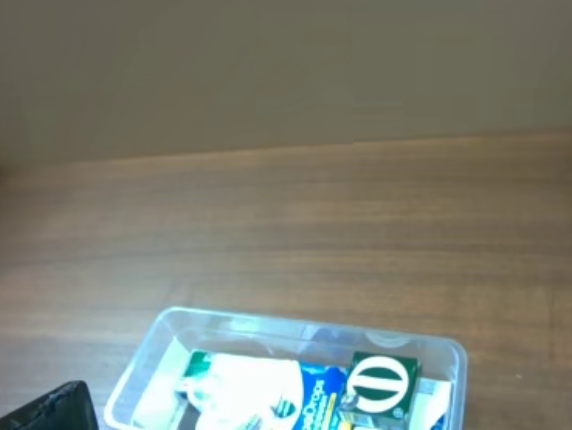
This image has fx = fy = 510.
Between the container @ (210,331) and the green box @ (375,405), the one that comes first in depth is the green box.
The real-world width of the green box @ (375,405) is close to 5.9 cm.
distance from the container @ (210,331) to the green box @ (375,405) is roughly 20.2 cm
